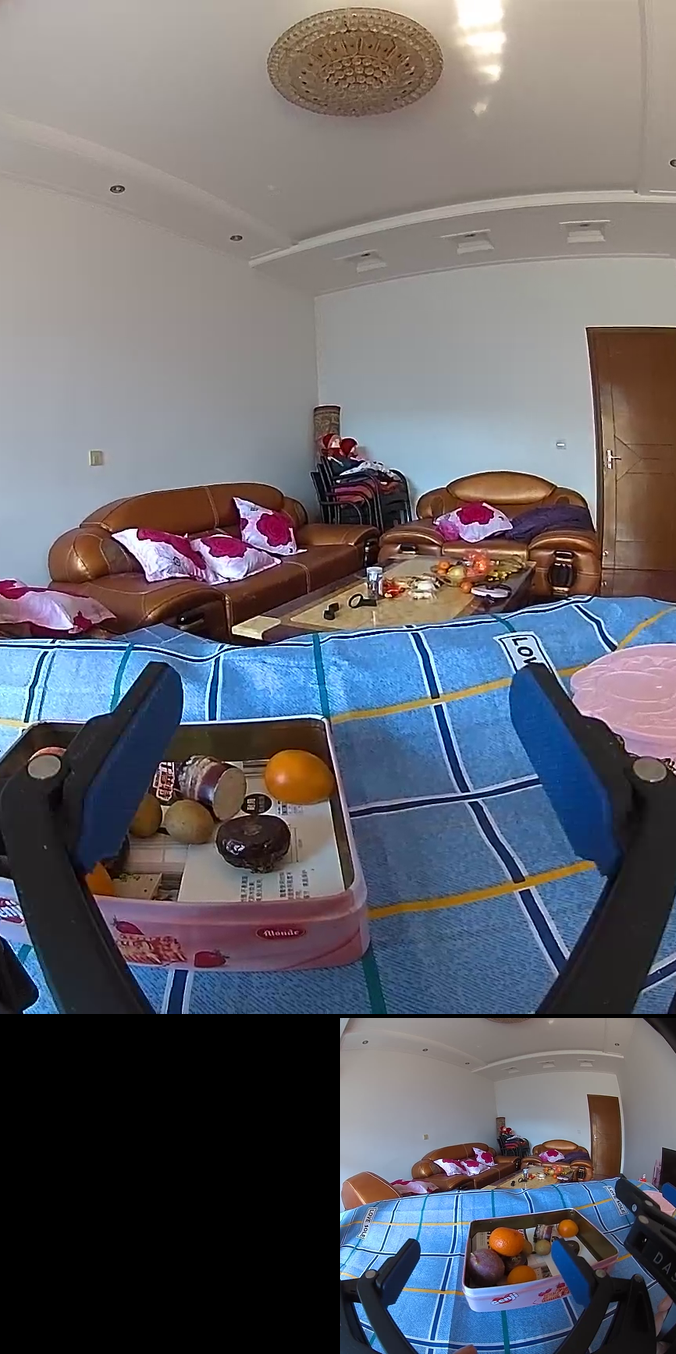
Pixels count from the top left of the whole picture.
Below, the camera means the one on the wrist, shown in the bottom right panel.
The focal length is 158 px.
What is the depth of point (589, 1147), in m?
3.296
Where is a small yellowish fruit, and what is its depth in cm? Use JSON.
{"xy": [542, 1247], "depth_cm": 22.2}
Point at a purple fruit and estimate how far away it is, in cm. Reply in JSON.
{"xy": [485, 1265], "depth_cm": 17.1}
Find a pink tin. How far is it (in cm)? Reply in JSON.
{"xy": [516, 1298], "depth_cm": 14.0}
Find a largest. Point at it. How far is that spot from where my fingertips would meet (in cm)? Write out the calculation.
Where the fingertips would meet: pixel (484, 1235), depth ~ 13.1 cm
Largest: pixel (506, 1241), depth ~ 19.6 cm
Ahead = object depth - fingertip depth = 19.6 - 13.1 = 6.5 cm
Right of the fingertips ~ 2.8 cm
Down from the fingertips ~ 2.5 cm
Total distance = sqrt(ahead**2 + right**2 + down**2) = sqrt(6.5**2 + 2.8**2 + 2.5**2) = 7.5 cm
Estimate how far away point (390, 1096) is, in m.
1.806
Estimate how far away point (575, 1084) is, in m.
2.877
